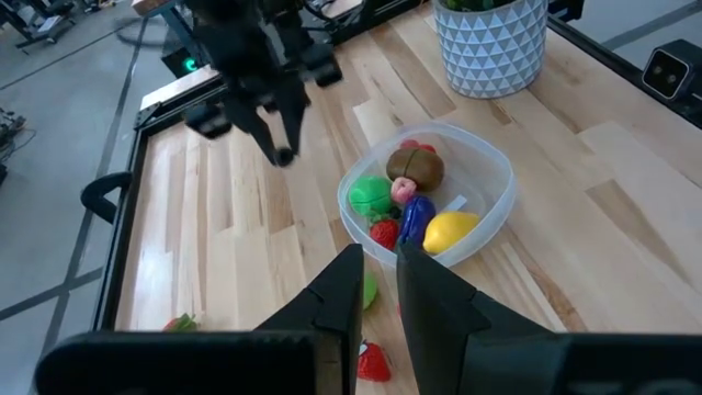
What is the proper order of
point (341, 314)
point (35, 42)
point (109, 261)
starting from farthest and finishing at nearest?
1. point (35, 42)
2. point (109, 261)
3. point (341, 314)

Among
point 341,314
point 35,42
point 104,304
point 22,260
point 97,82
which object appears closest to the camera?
point 341,314

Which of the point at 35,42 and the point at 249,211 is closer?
the point at 249,211

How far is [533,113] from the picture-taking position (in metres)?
0.436

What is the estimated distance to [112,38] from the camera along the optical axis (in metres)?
4.032

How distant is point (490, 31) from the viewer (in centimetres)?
39.7

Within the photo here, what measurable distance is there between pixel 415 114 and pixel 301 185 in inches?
7.48

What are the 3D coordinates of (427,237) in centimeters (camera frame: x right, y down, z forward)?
(7.2, 3.6, 34.7)

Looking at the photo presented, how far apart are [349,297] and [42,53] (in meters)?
6.379

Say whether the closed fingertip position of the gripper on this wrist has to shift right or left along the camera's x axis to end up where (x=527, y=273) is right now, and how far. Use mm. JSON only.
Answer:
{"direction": "right", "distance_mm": 153}

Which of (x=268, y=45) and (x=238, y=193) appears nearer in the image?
(x=268, y=45)

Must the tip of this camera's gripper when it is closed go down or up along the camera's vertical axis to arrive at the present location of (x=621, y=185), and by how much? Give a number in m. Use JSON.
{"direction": "up", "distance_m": 0.034}

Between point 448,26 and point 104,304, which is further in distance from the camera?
point 104,304

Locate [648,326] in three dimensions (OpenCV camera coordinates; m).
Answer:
(0.235, 0.100, 0.280)

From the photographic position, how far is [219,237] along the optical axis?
0.491 meters

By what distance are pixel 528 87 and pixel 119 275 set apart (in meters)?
0.621

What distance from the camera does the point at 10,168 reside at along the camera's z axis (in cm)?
289.8

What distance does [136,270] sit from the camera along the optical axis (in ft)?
1.667

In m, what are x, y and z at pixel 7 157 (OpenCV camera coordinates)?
(-3.008, -0.377, 3.054)

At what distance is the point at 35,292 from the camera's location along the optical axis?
6.188ft

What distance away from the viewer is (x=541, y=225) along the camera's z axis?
0.354 m

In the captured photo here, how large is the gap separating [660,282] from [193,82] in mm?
841

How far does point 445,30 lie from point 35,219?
9.586 feet

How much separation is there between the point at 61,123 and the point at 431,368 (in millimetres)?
4059

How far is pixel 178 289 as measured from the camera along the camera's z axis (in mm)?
462

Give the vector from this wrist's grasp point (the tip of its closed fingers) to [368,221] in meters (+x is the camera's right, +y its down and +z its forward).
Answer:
(0.006, 0.004, 0.298)

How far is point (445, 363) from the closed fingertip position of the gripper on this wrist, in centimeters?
4.4
